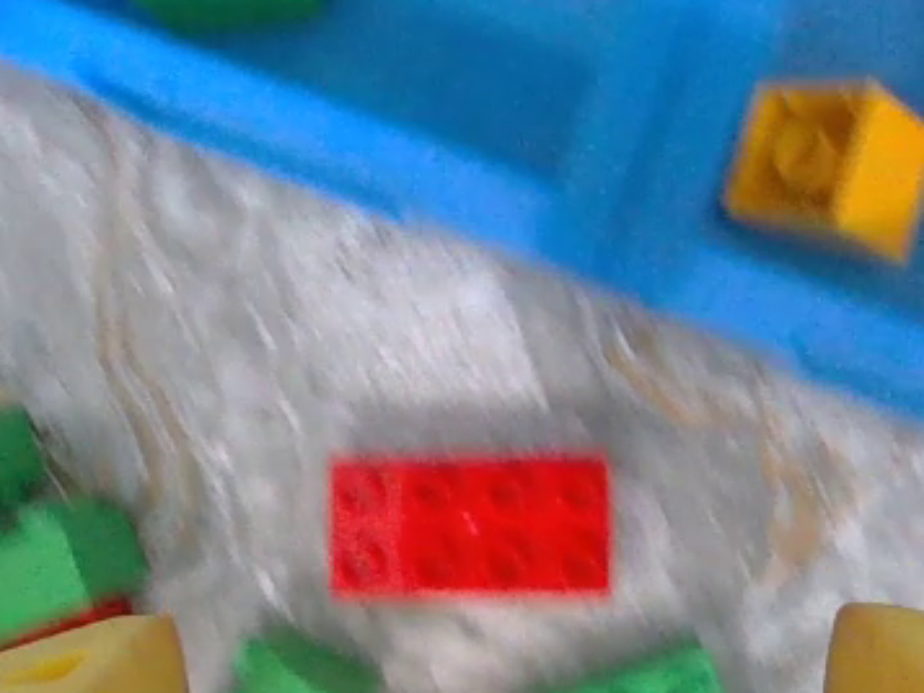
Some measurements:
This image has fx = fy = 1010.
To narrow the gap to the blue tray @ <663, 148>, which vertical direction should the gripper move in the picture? up
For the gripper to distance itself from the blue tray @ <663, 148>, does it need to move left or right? left
